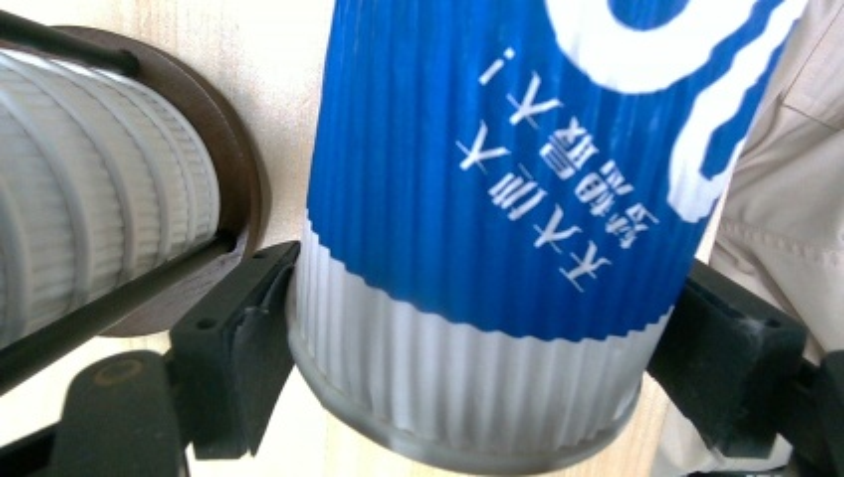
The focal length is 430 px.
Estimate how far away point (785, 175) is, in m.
0.239
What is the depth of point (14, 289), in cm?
7.3
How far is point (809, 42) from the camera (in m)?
0.224
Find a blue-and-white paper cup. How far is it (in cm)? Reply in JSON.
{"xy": [534, 124], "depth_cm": 4.0}
